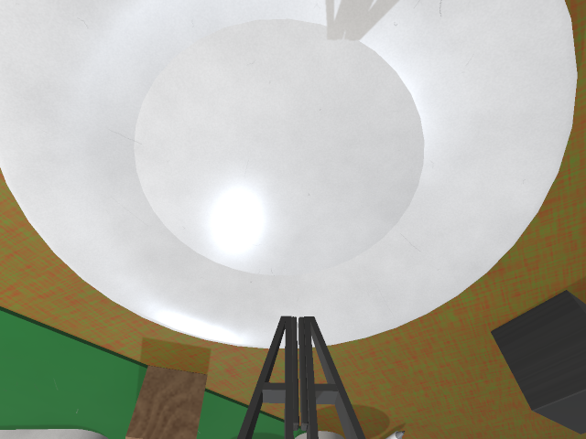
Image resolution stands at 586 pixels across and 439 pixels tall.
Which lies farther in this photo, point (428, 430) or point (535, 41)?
point (428, 430)

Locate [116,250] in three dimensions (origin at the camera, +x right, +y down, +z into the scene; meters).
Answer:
(-0.097, 0.017, 0.195)

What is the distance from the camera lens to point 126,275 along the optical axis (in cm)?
20.4

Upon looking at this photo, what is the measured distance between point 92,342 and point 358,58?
10.70 inches

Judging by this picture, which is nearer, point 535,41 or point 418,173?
point 535,41

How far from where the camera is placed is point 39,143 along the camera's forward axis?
6.00 inches

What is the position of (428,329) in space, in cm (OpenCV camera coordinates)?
(9.9, 8.1, 26.8)

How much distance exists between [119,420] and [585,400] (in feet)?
1.240

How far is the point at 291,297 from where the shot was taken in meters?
0.229

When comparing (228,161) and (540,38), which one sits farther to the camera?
(228,161)

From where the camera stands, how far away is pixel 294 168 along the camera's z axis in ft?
0.582

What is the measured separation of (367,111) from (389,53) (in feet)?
0.081

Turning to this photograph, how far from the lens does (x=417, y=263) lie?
20.8cm

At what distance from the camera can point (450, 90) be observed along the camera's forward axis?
15.1 cm

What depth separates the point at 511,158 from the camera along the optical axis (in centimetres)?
16.3

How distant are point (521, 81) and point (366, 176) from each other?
72 mm

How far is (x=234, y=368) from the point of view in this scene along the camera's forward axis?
0.297m
